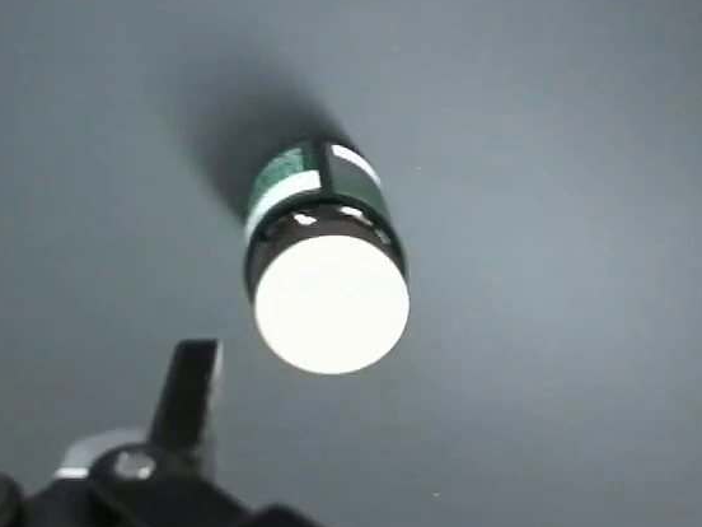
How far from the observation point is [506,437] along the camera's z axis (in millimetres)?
503

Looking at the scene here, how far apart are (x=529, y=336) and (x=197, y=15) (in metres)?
0.227

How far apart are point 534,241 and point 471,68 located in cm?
9.2

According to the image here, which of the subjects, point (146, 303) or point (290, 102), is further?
point (146, 303)

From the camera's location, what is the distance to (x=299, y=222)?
1.117 ft

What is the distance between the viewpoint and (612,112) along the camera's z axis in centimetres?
43.9

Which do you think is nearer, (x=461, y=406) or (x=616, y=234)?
(x=616, y=234)

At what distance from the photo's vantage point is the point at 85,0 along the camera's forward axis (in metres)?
0.402

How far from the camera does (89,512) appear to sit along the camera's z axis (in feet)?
0.358

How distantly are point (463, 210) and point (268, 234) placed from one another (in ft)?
0.449

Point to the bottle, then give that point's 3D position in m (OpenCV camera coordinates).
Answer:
(324, 269), at (-0.009, 0.002, 0.327)

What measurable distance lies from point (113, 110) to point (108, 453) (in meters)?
0.330

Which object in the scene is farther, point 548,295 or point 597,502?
point 597,502

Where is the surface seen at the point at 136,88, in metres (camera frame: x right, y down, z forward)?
(-0.097, -0.079, 0.417)

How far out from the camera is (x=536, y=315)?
0.476 metres

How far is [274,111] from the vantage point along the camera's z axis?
16.78 inches

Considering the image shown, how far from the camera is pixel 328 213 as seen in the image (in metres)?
0.345

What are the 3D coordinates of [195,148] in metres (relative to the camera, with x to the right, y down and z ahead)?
(-0.072, -0.053, 0.430)
